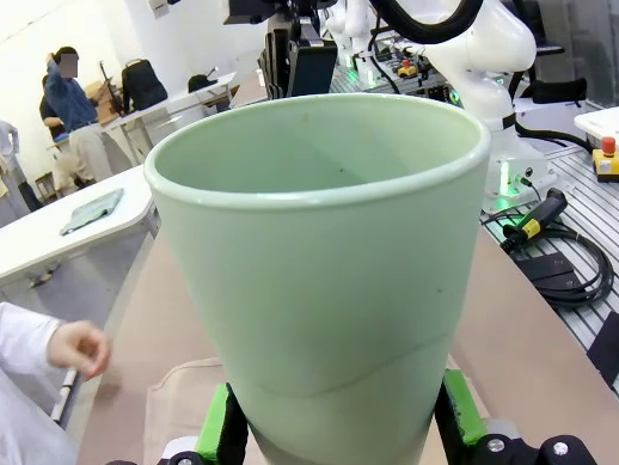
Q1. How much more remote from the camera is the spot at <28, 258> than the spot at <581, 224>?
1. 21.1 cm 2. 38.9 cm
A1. 2.

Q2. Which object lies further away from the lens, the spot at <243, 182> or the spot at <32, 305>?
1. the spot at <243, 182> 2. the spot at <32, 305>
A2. 2.

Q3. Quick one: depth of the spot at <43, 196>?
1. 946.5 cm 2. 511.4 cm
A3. 2.

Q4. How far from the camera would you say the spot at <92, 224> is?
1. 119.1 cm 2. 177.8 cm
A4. 1.

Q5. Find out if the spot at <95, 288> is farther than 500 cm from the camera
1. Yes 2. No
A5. 2.

